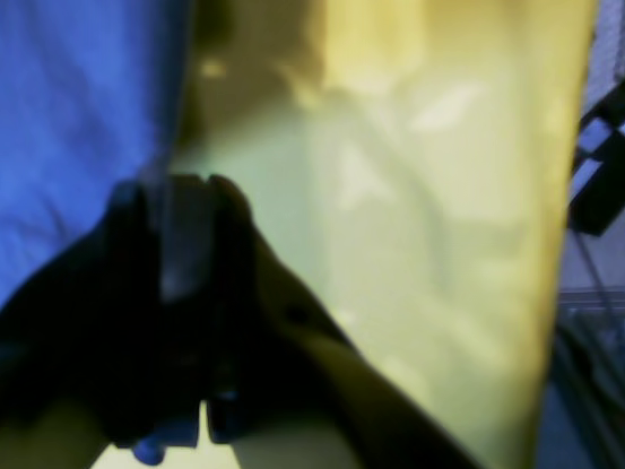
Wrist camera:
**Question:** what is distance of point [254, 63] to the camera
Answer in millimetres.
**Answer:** 192 millimetres

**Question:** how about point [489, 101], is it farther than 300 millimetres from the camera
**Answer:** no

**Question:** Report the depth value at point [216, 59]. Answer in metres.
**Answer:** 0.191 metres

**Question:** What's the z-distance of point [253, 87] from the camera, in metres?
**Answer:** 0.196 metres

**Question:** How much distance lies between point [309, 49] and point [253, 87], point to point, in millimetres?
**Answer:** 20 millimetres

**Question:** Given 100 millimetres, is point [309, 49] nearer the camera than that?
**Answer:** no

